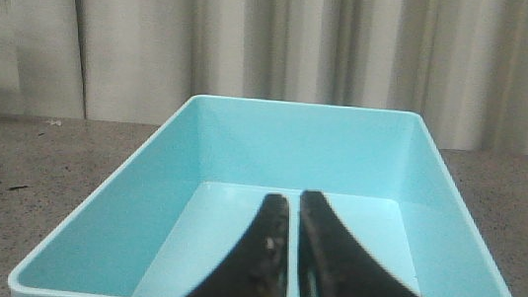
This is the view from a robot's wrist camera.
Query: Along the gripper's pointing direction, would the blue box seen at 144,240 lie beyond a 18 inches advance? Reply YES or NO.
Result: NO.
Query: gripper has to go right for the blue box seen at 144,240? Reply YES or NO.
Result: NO.
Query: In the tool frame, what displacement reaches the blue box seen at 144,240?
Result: Left by 4.4 inches, then down by 6.1 inches, then forward by 8.9 inches.
